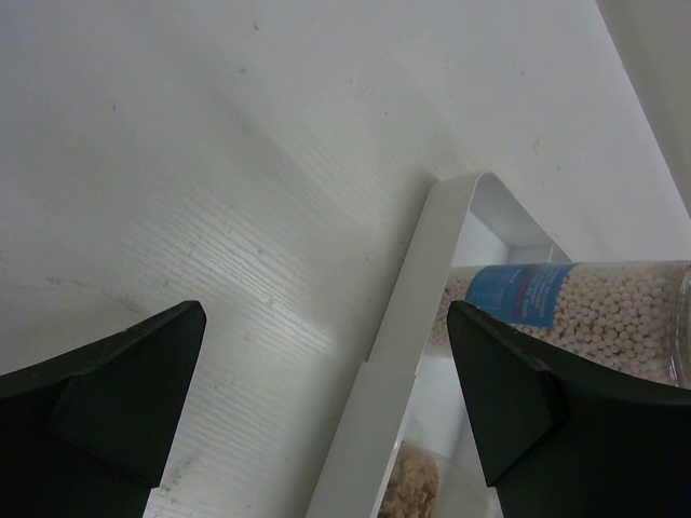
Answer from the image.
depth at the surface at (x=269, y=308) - 0.205m.
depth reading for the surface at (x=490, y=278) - 0.222m.
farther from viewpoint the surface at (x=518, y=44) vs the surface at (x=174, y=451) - The surface at (x=518, y=44).
